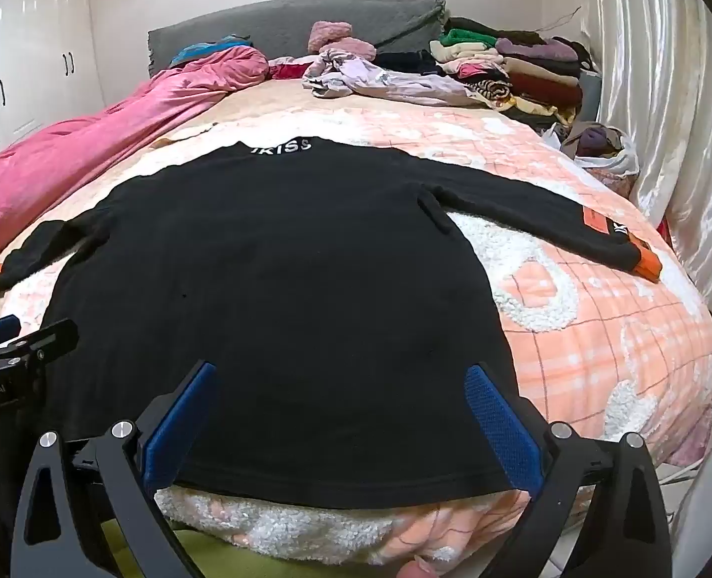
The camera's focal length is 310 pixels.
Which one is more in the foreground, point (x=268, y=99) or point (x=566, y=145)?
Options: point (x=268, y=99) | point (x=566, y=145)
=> point (x=268, y=99)
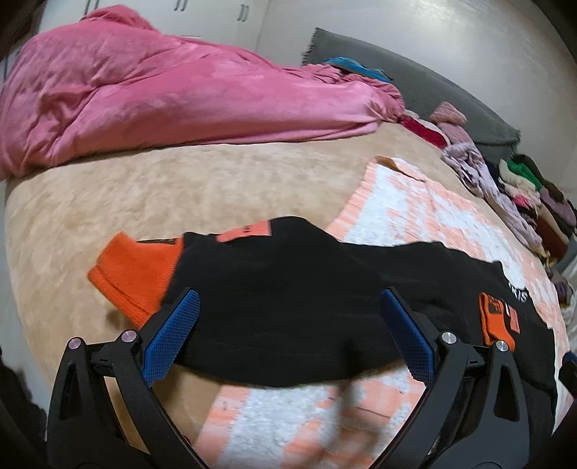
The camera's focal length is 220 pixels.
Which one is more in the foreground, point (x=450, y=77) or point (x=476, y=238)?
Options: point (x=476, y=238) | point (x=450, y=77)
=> point (x=476, y=238)
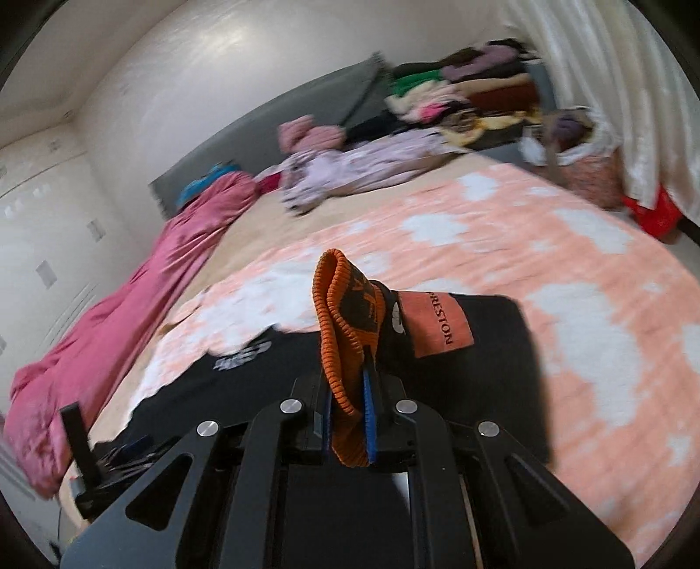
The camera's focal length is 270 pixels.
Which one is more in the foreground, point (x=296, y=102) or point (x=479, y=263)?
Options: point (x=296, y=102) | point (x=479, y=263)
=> point (x=479, y=263)
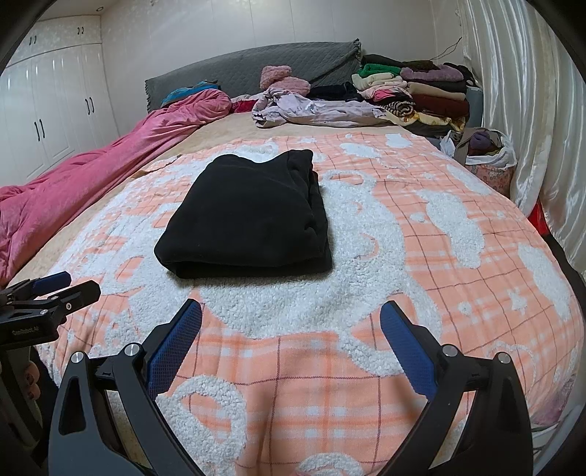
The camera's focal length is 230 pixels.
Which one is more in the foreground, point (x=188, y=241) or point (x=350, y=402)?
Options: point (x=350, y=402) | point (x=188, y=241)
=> point (x=350, y=402)
